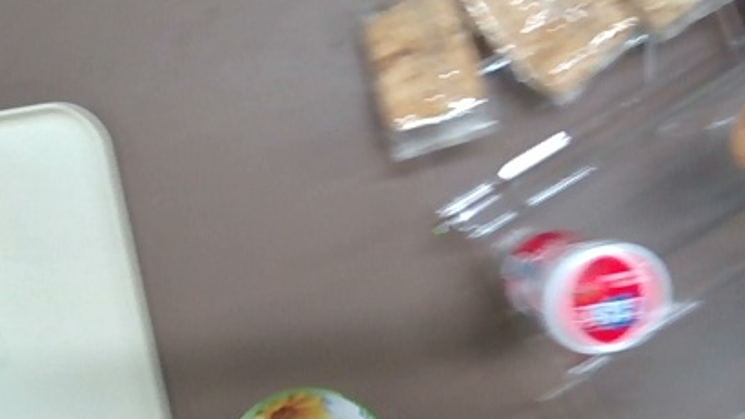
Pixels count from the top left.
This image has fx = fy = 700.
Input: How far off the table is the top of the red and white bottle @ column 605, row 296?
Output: 6.7 inches
